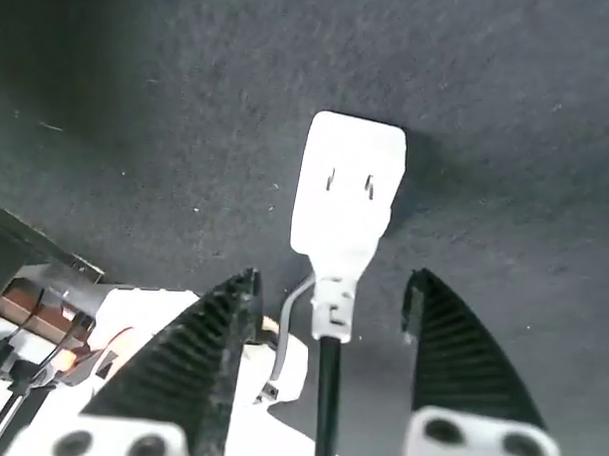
Operator: More than 10 inches between the camera and point (225, 95)? Reply YES or NO.
Robot: NO
Operator: Would point (578, 413) be farther from the viewpoint than point (485, 444)? Reply YES or NO.
Robot: YES
Operator: Is point (114, 157) farther from the camera than point (508, 352), or is it the other way around?
Robot: Point (508, 352)
Operator: the depth at point (25, 133)?
Robot: 7.0 inches
Operator: does point (175, 170) sit further than 12 inches away from the lens
Reply YES or NO.
Robot: NO
